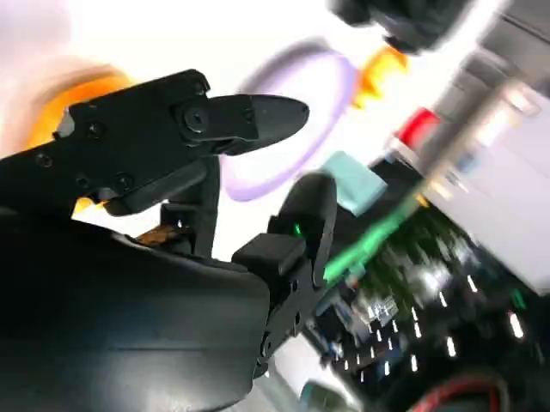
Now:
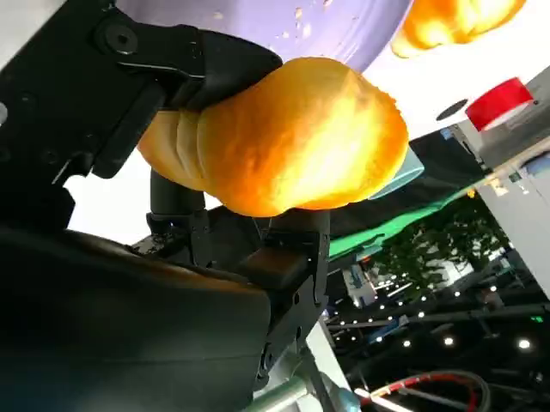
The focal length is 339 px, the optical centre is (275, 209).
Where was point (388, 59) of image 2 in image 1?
[344, 119]
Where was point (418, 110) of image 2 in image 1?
[367, 145]
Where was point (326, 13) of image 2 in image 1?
[313, 105]
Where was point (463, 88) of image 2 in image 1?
[393, 124]
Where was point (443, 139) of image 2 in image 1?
[389, 164]
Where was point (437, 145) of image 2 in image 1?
[385, 169]
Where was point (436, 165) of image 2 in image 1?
[389, 184]
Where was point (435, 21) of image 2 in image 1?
[369, 95]
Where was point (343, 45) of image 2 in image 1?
[323, 119]
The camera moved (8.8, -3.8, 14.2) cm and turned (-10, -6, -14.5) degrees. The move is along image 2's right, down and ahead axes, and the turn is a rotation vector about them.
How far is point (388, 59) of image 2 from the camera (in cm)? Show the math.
Match in image 1: (344, 119)
Lens distortion: small
Corrected for the turn = (344, 119) rotated by (10, 6, 14.5) degrees = (418, 76)
Shift in x = 418 − 388 = 30 px
Pixels from centre = 418 − 275 = 143 px
Depth = (focal length × move right − pixels from centre × move ahead) / shift = (339 × 8.8 − 143 × 14.2) / 30 = (2983.2 − 2030.6) / 30 = 952.6 / 30 = 31.8 cm
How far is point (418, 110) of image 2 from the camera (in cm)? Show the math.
Match in image 1: (367, 145)
Lens distortion: small
Corrected for the turn = (367, 145) rotated by (10, 6, 14.5) degrees = (433, 110)
Shift in x = 433 − 418 = 15 px
Pixels from centre = 433 − 275 = 158 px
Depth = (focal length × move right − pixels from centre × move ahead) / shift = (339 × 8.8 − 158 × 14.2) / 15 = (2983.2 − 2243.6) / 15 = 739.6 / 15 = 49.3 cm
